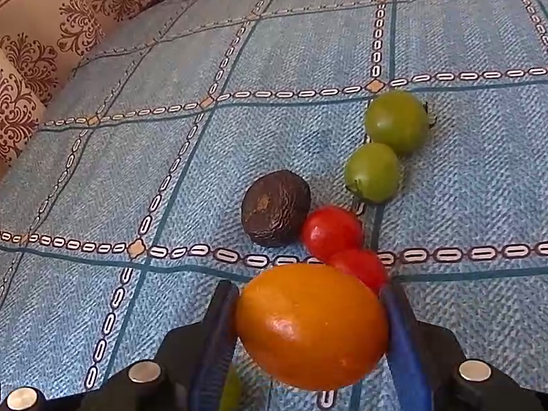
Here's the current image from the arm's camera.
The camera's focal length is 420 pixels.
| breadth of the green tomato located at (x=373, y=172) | 2.8 centimeters |
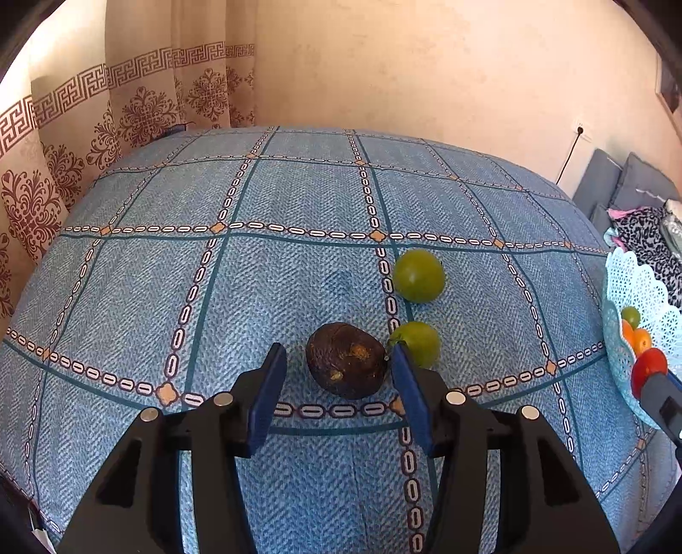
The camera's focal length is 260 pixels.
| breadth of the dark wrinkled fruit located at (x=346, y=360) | 4.0 centimeters |
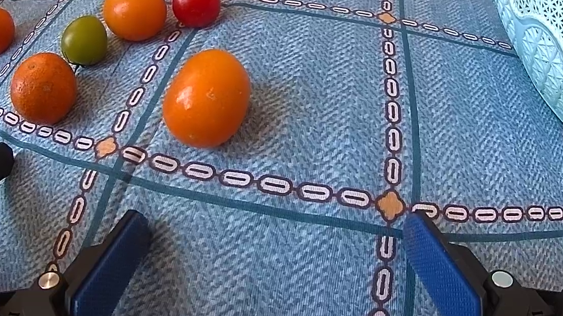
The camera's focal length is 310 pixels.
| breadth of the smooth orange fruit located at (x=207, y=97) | 3.2 centimeters |
